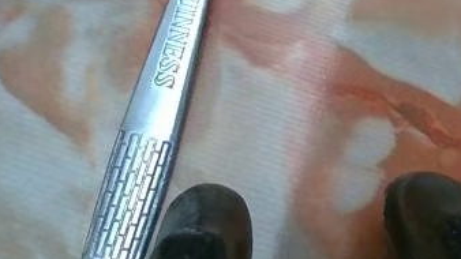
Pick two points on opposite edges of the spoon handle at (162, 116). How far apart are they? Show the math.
Real size ≈ 1.2 cm
Endpoints: (128, 107), (182, 122)
Size in the image = √((182 − 128)² + (122 − 107)²) = 56 px
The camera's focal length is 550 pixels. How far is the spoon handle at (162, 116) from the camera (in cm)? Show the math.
Depth = focal length × real size / size in the image = 550 × 1.2 / 56 = 11.8 cm
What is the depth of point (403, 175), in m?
0.111
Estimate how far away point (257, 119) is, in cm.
12.4
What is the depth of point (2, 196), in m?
0.114
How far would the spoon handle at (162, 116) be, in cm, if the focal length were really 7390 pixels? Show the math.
Depth = focal length × real size / size in the image = 7390 × 1.2 / 56 = 158.4 cm
